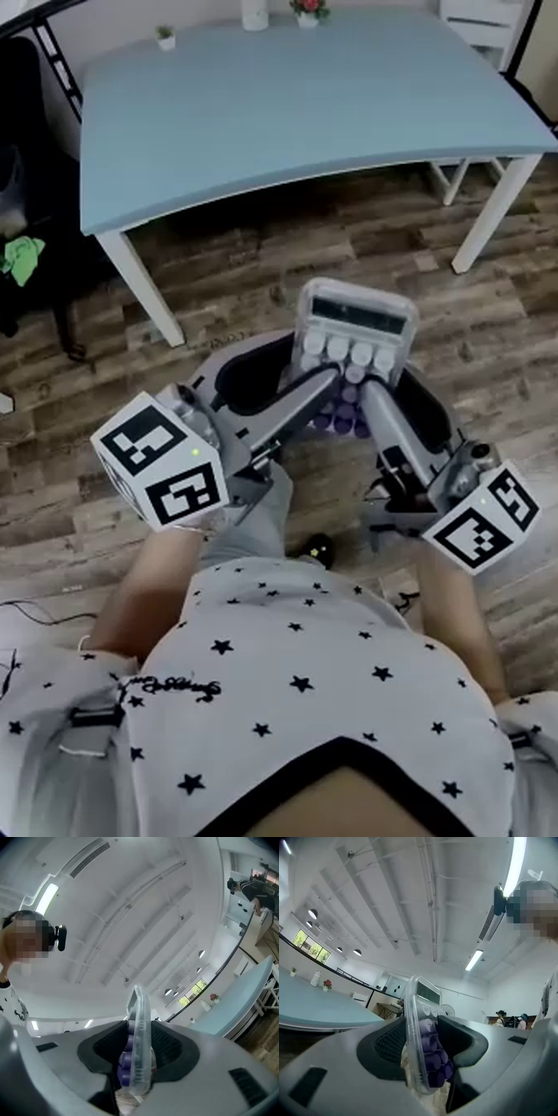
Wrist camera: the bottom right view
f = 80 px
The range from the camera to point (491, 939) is 1.44 metres.
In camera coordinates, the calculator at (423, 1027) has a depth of 0.09 metres.
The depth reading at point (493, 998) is 2.64 metres.
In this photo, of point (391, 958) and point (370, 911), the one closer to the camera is point (370, 911).
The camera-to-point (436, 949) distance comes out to 3.29 metres.
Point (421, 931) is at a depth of 3.06 metres.
